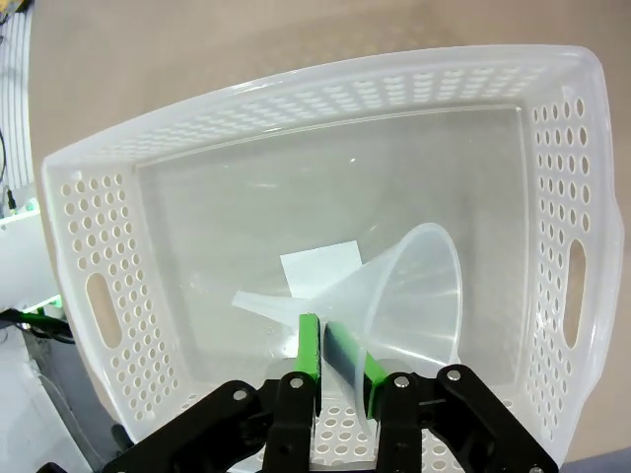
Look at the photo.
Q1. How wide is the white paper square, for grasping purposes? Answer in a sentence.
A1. Width-wise, the white paper square comes in at 2.6 centimeters.

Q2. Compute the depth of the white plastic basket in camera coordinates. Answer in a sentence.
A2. The camera sees the white plastic basket at a depth of 24.7 centimeters.

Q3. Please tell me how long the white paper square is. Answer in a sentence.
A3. Taking its longest dimension, the white paper square measures about 5.0 centimeters.

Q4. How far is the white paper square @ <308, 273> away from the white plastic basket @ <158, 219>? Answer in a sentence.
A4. In the real scene, the white paper square @ <308, 273> and the white plastic basket @ <158, 219> are separated by 11.9 centimeters, point to point.

